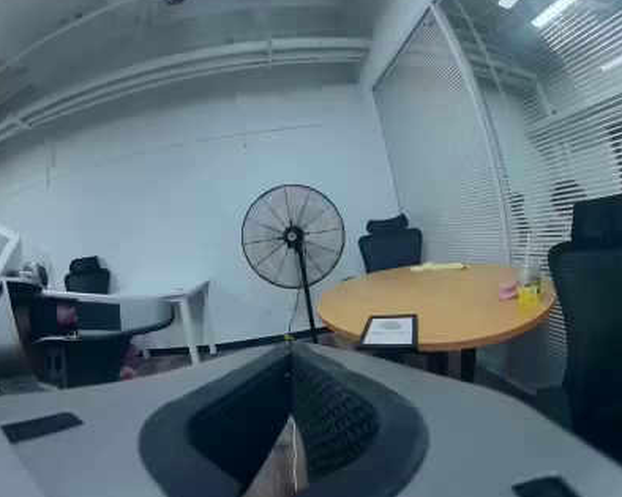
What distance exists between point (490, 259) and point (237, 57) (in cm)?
256.3

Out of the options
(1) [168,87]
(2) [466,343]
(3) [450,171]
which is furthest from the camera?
(1) [168,87]

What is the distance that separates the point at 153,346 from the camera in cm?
213.1

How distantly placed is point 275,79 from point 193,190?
1.519m

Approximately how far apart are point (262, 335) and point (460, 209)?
6.648ft

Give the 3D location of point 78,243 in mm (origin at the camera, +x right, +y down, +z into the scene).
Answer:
(-2562, 8, 1973)

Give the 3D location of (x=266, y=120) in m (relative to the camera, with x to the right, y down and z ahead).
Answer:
(-0.459, -1.326, 2.240)

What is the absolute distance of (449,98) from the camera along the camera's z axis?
4.077 ft

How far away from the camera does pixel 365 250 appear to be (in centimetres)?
201.5

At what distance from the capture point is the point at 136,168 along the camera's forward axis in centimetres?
206.2

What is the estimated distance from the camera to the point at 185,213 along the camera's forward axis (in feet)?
7.076

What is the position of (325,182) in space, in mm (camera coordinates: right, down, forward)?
(153, -655, 2304)

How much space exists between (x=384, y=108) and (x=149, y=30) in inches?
108.38

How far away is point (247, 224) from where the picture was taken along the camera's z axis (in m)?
1.797

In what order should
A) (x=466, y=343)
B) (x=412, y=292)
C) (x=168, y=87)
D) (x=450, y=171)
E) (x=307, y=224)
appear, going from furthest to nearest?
(x=168, y=87), (x=307, y=224), (x=450, y=171), (x=412, y=292), (x=466, y=343)

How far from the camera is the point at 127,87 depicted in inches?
64.39

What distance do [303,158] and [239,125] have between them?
769 millimetres

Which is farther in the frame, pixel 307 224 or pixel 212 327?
pixel 212 327

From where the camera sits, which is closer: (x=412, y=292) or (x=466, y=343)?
(x=466, y=343)

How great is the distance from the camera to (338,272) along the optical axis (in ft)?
7.579

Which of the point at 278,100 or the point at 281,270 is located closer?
the point at 281,270

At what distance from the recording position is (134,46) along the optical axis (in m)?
1.746

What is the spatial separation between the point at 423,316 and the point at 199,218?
2114mm
